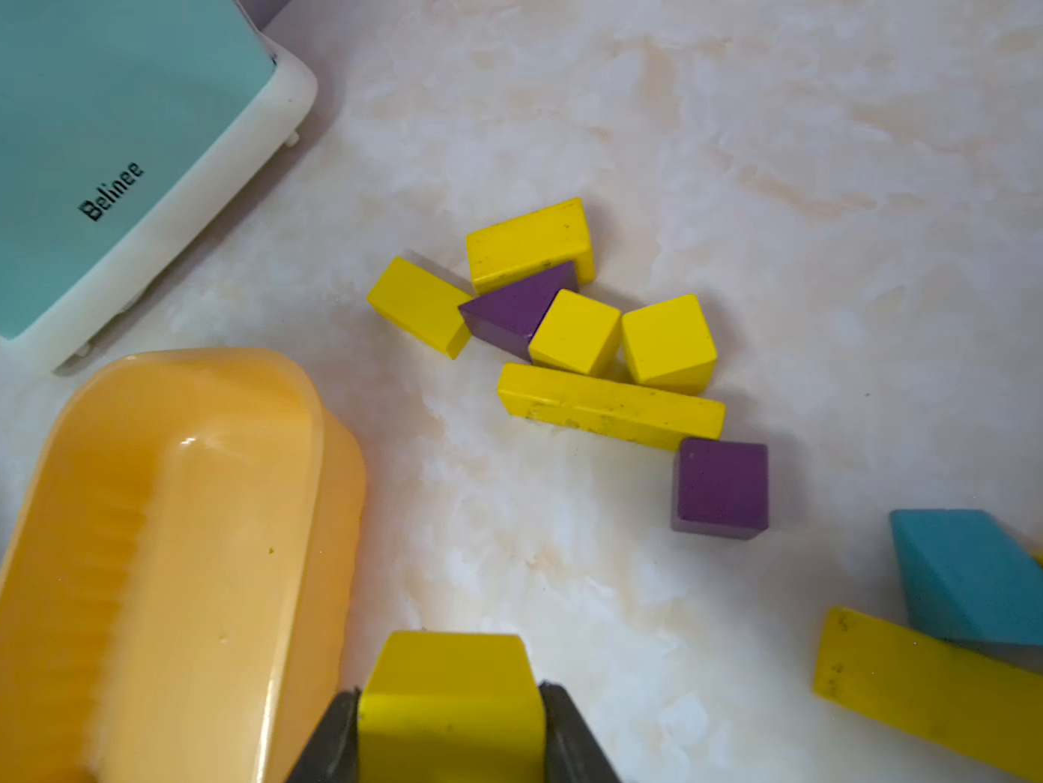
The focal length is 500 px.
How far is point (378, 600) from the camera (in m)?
0.241
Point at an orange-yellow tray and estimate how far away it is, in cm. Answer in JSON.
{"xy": [152, 676], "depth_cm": 26.3}
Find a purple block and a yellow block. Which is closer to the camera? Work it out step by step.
Purple block: pixel (721, 470), depth ≈ 18.5 cm
Yellow block: pixel (1032, 726), depth ≈ 15.0 cm
Compare the depths: 15.0 < 18.5
Closer: yellow block
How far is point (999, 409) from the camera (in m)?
0.187
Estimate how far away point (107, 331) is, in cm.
36.4
